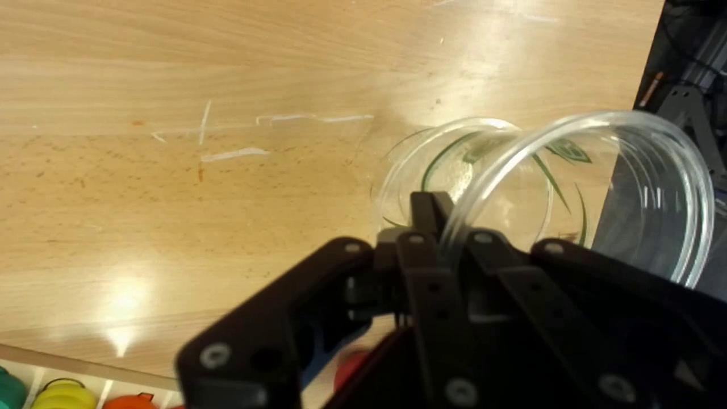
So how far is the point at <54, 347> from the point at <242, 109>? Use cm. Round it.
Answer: The straight-line distance between the point at <54, 347> and the point at <242, 109> is 21 cm.
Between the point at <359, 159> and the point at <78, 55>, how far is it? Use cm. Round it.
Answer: The point at <78, 55> and the point at <359, 159> are 17 cm apart.
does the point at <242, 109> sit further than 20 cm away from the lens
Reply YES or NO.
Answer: YES
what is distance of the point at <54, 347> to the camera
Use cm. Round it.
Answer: In this image, the depth of the point at <54, 347> is roughly 28 cm.
